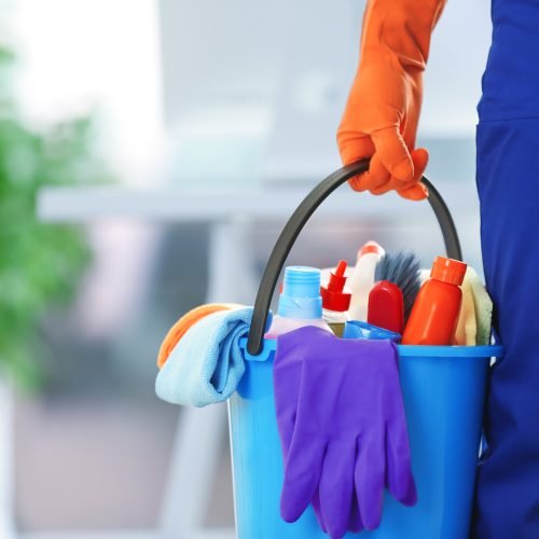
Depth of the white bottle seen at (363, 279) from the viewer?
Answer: 1.64 m or so.
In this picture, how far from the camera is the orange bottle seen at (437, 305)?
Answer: Close to 1.49 m.
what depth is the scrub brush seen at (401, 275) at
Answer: Somewhere near 1.59 m.
